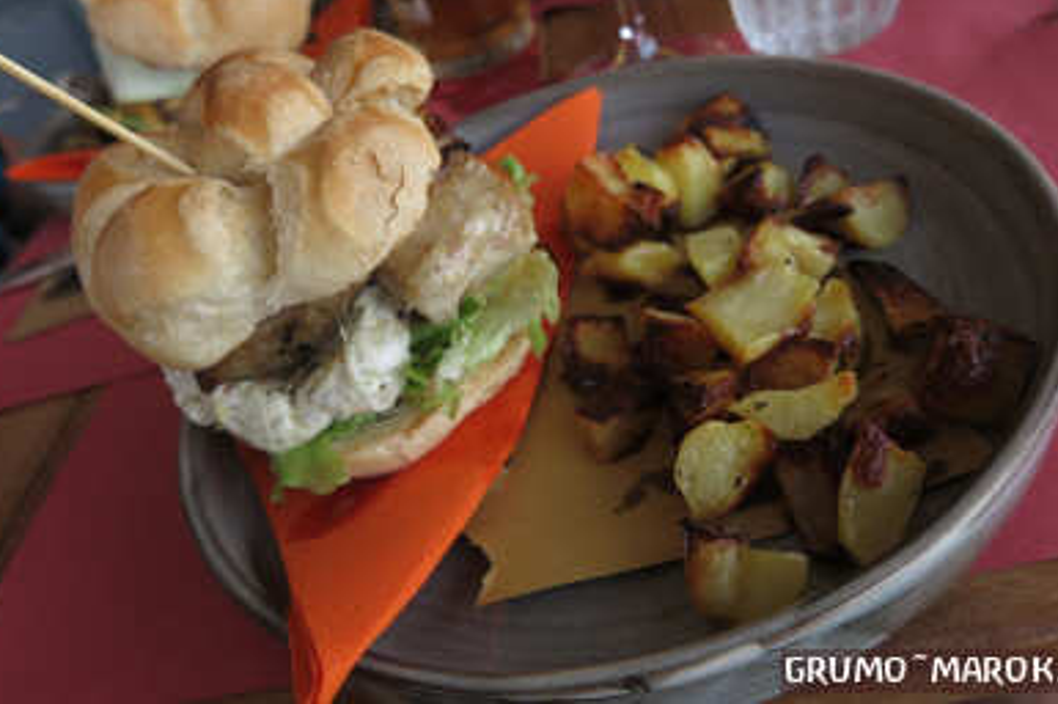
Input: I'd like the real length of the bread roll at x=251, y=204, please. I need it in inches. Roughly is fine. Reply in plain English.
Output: It's about 4 in long.
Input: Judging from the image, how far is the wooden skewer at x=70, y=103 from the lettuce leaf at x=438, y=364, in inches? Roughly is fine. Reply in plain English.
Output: Roughly 4 in in a straight line.
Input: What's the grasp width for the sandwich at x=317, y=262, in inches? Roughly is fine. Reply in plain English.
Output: It's about 4 in across.
